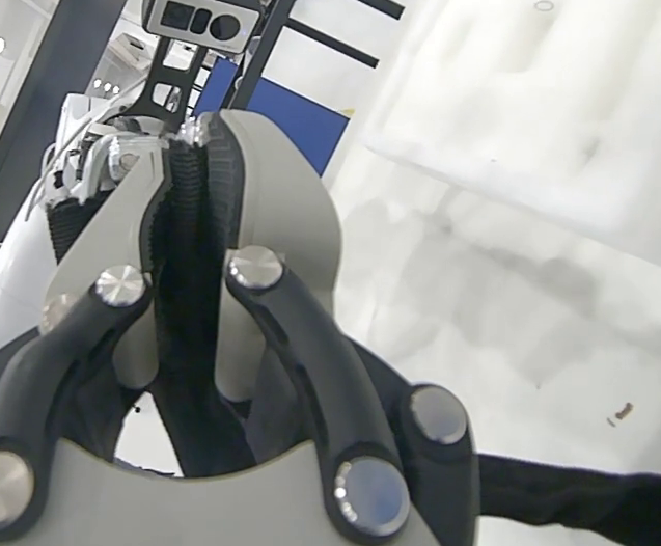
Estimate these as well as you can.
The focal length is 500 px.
Question: Pixel <386, 425> — depth?
Answer: 77 mm.

Question: Of the two, pixel <45, 515> and pixel <107, 377>, which is closest to the camera?
Answer: Pixel <45, 515>.

Question: What's the z-distance of pixel <300, 133> from the camera?
Answer: 1934 mm.

